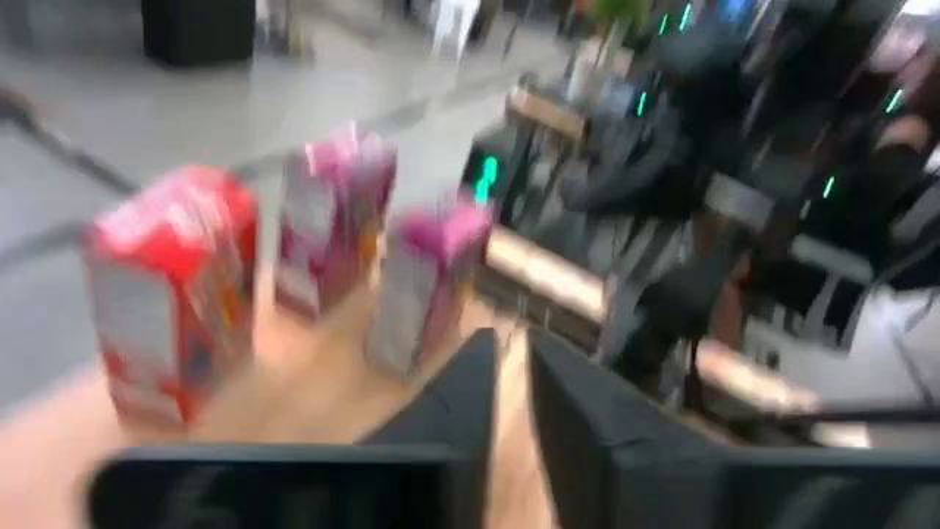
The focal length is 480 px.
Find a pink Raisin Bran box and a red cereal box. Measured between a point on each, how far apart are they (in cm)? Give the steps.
Pink Raisin Bran box: pixel (438, 237), depth ≈ 28.2 cm
Red cereal box: pixel (171, 244), depth ≈ 21.0 cm
Gap across the image ≈ 11.4 cm
Depth gap = 28.2 − 21.0 = 7.2 cm
Total distance = √(gap across the image² + depth gap²) = √(11.4² + 7.2²) = 13.5 cm
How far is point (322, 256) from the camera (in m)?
0.317
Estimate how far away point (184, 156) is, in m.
2.230
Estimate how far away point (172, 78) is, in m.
2.809
